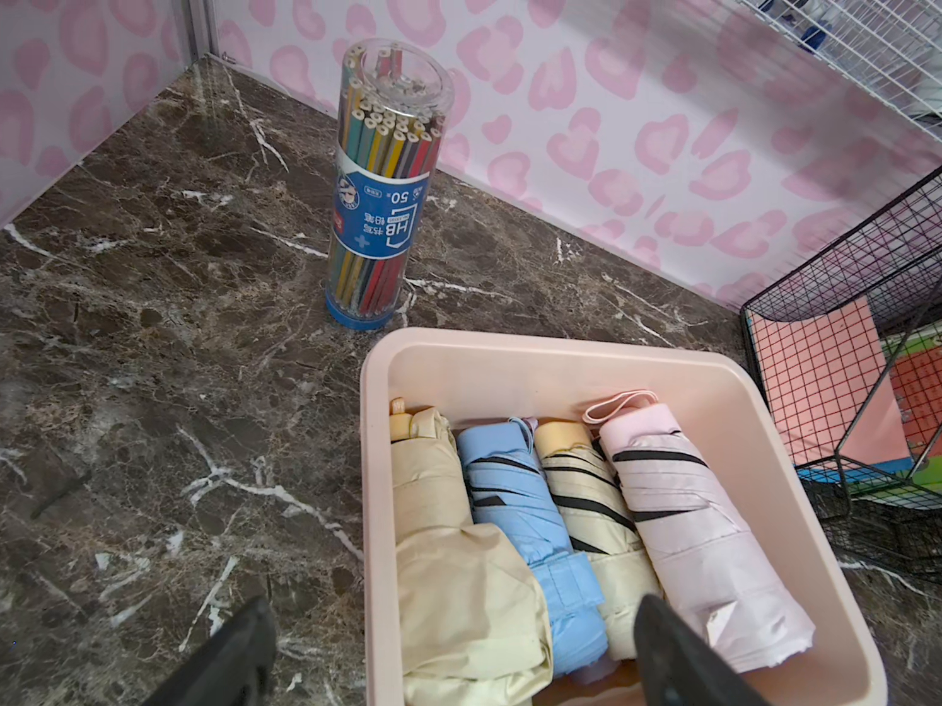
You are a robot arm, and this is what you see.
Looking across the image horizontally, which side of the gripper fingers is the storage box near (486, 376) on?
Right
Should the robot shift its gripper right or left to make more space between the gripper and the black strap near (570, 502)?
Left
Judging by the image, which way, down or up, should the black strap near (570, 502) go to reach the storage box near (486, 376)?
Up
